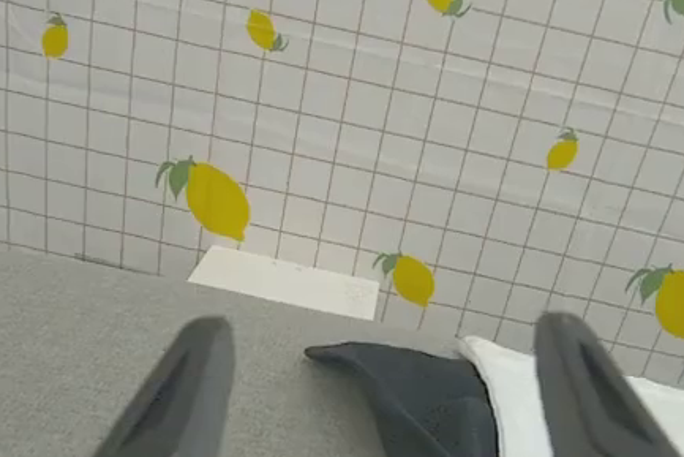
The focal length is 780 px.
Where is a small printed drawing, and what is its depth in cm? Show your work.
Position in the image: (218, 204)
Opposite edges: (171, 161), (245, 228)
Apparent size = sqrt((245 - 171)^2 + (228 - 161)^2) = 100 px
True size ≈ 12.3 cm
Depth = focal length * true size / apparent size = 780 * 12.3 / 100 = 95.9 cm
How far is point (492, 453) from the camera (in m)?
0.355
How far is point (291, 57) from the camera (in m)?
0.896
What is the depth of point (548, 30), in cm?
85.5
